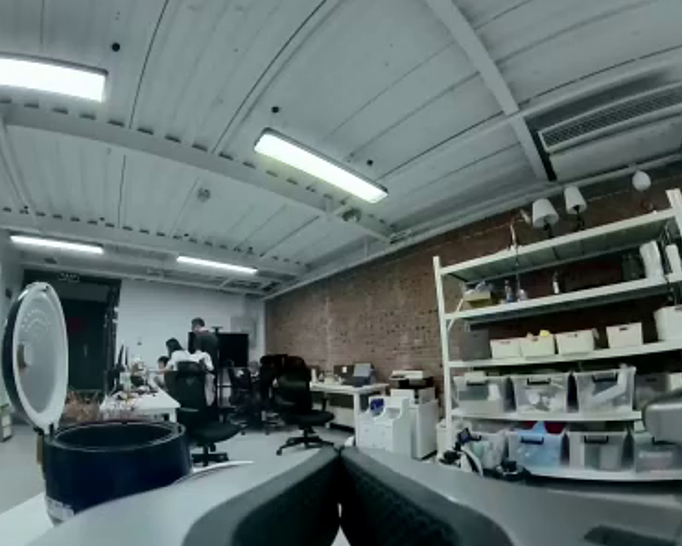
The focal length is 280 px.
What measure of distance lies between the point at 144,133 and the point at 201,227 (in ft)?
5.702

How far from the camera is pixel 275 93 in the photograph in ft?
5.851

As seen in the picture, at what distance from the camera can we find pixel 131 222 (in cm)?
309.6

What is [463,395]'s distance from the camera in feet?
6.526

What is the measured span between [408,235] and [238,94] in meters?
2.509

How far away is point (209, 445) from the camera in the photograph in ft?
7.186

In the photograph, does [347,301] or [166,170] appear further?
[347,301]

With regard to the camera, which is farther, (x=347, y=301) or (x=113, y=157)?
(x=347, y=301)

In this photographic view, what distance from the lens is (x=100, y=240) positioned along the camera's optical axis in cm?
295.6

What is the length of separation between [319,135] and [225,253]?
2.653 metres

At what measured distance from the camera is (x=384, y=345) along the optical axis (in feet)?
11.732

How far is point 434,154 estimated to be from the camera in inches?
93.33

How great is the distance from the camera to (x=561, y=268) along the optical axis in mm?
2195

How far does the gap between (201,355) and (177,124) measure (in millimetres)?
2659

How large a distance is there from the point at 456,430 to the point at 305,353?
10.145ft

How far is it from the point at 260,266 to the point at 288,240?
0.785 meters

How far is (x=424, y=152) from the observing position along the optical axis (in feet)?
8.027

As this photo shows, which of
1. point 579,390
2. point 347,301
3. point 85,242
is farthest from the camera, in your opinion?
point 347,301

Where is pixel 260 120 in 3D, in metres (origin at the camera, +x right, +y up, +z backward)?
(-0.606, 1.192, -2.015)

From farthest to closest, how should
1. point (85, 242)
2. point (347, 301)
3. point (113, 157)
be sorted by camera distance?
point (347, 301) > point (85, 242) > point (113, 157)

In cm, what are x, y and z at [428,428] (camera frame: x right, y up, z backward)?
(91.3, -157.3, -249.3)

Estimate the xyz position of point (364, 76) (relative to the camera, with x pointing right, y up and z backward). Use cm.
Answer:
(15.7, 132.8, -171.1)

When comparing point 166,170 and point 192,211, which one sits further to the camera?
point 192,211
